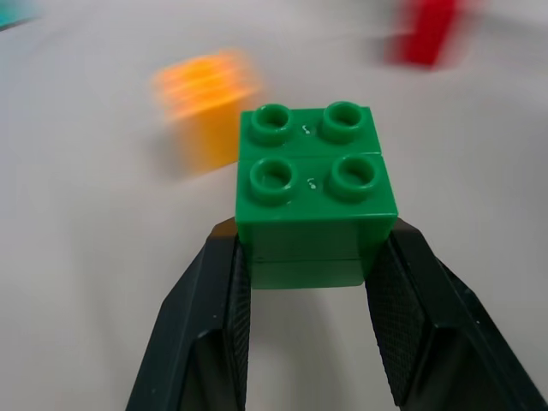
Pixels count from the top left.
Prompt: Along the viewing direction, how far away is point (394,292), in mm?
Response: Approximately 71 mm.

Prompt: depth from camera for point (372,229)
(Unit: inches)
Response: 2.9 in.

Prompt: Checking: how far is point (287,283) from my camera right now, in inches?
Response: Looks like 3.7 in.

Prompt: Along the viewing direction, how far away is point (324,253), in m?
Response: Looks like 0.081 m.

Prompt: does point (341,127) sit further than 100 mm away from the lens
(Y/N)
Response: N

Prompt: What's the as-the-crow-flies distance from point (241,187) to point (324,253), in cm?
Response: Close to 2.5 cm.

